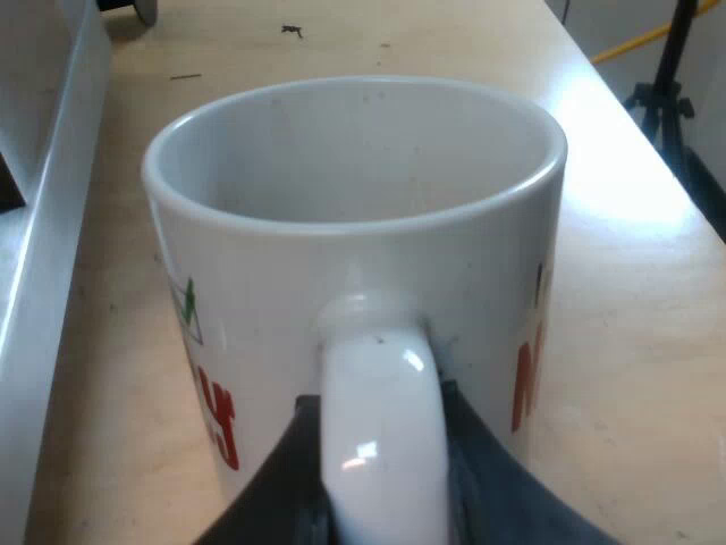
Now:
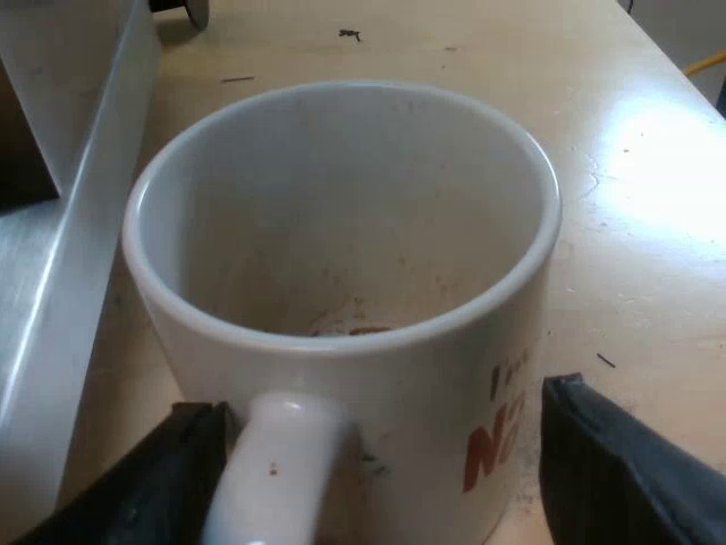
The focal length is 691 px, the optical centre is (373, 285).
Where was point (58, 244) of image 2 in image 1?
[27, 248]
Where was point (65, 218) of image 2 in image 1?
[31, 223]
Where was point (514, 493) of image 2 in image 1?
hidden
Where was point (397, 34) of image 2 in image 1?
[337, 30]
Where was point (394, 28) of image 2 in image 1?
[334, 24]
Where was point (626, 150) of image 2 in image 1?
hidden
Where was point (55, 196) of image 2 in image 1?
[21, 205]
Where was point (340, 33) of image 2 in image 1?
[283, 29]
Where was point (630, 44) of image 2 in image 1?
[550, 40]
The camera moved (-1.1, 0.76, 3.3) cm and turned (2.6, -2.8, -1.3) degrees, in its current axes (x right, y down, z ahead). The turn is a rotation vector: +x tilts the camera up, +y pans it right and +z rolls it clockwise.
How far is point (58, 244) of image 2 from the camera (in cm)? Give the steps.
Same point in image 1: (27, 248)
Lens distortion: small
Without the rotation = (27, 248) rotated by (-2.6, 2.8, 1.3) degrees = (69, 273)
Disparity in y = 273 - 244 = 29 px
Pixels from centre = 273 - 285 = -12 px
Depth = (focal length · move down - pixels from centre · move ahead) / disparity = (691 · 0.76 - (-12) · 3.3) / 29 = (525.16 - (-39.6)) / 29 = 564.76 / 29 = 19.5 cm
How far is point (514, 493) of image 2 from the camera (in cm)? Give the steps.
Same point in image 1: hidden, so can't triangulate
Depth by eye ≈ 19.0 cm
